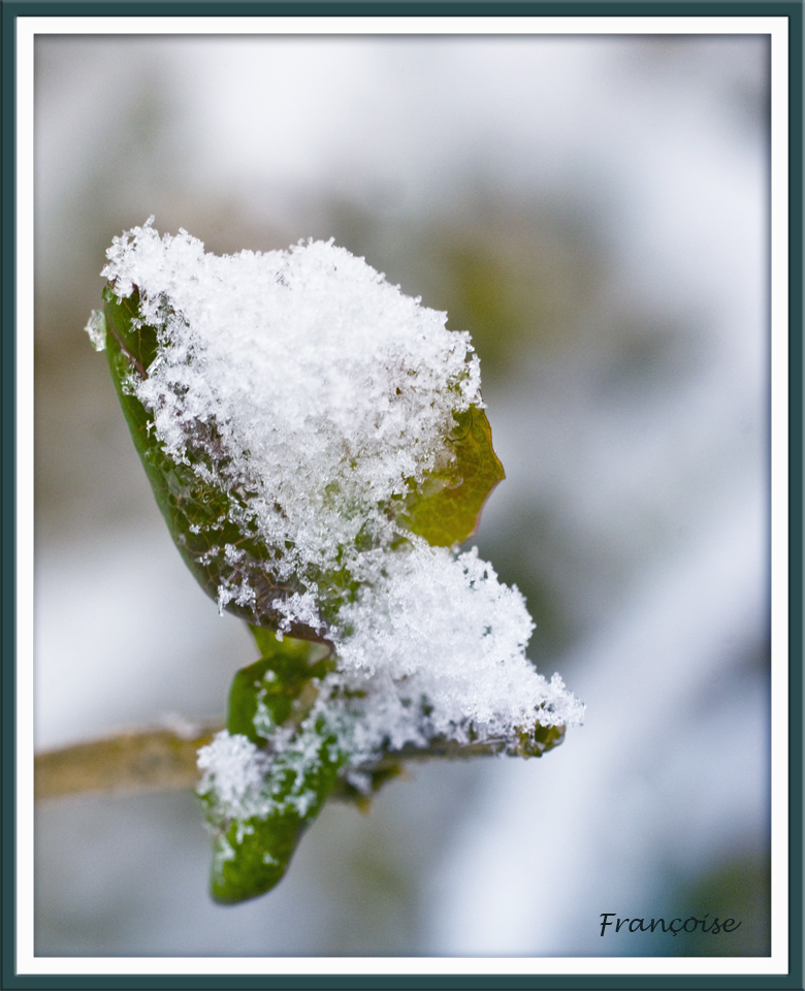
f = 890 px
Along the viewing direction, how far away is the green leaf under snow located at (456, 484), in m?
~0.044 m
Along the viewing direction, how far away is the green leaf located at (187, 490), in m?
~0.045 m
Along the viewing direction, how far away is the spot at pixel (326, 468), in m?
~0.045 m
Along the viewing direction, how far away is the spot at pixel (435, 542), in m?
~0.047 m
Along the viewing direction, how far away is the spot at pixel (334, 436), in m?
~0.044 m
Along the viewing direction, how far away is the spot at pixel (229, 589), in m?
~0.045 m
